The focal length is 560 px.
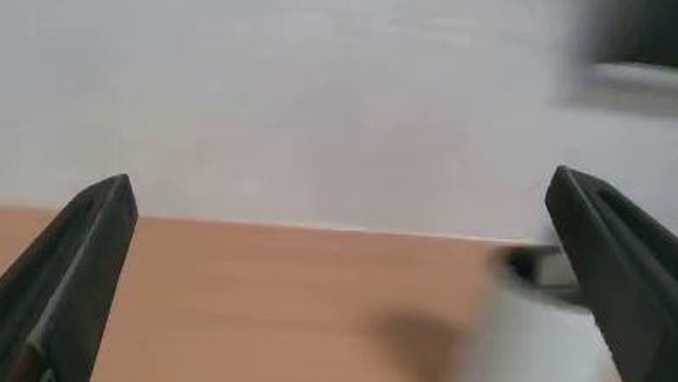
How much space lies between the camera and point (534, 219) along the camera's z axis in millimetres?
1196

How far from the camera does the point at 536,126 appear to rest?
1117mm

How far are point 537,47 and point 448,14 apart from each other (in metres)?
0.185

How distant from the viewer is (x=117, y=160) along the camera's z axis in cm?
97.4

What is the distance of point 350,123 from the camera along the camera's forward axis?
3.395ft

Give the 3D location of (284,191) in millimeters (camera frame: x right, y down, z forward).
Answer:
(-103, 2, 1061)

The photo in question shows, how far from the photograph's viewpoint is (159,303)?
2.413 feet

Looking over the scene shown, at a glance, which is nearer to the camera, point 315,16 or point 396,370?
point 396,370

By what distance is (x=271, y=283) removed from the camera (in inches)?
33.17

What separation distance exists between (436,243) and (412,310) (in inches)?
11.58

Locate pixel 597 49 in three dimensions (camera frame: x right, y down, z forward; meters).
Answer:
(0.475, -0.260, 1.081)

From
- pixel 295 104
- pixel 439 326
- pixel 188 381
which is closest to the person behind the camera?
pixel 188 381

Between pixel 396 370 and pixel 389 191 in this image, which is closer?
pixel 396 370

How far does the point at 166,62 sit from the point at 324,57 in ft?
0.872

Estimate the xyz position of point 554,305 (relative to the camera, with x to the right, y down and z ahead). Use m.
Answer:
(0.197, 0.105, 0.527)

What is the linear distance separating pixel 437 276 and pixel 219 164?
1.415 ft

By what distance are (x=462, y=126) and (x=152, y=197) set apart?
0.587 metres

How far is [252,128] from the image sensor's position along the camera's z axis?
100.2 cm

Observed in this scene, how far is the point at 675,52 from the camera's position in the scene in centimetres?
101.5

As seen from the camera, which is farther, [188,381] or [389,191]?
[389,191]

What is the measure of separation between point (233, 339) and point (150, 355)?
102 millimetres

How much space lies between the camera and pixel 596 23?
3.483 ft

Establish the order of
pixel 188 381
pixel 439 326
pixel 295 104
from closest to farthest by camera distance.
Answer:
1. pixel 188 381
2. pixel 439 326
3. pixel 295 104
